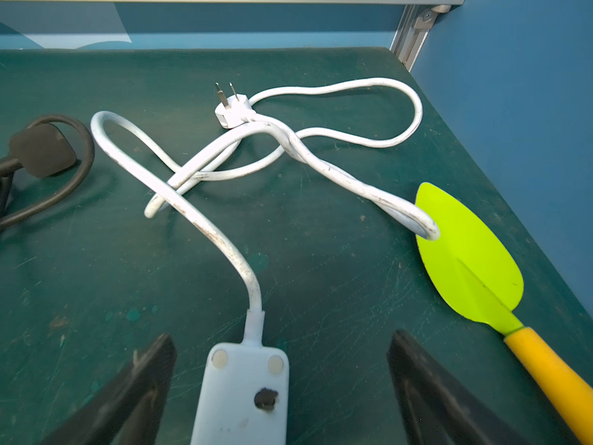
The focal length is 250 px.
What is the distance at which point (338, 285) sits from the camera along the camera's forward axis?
0.19 meters

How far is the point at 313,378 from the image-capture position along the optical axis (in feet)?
0.52

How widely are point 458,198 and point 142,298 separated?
11.15 inches

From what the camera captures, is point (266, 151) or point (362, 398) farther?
point (266, 151)

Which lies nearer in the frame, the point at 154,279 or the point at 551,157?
the point at 154,279

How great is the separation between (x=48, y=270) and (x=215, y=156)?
14.5 centimetres

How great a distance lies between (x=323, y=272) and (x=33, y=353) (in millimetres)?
190

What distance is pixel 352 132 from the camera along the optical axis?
0.28m

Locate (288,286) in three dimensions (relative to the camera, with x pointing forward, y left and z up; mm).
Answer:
(184, 7, -43)

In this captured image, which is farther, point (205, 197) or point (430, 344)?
point (205, 197)

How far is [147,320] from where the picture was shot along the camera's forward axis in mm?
159

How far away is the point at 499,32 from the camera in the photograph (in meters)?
0.28

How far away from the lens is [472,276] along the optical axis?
20.1cm

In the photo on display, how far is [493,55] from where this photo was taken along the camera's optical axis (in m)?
0.29

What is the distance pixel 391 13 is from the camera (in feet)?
1.19

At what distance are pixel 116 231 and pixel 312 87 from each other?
259 millimetres

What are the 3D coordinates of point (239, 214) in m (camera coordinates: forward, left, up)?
(0.207, 0.049, 0.007)
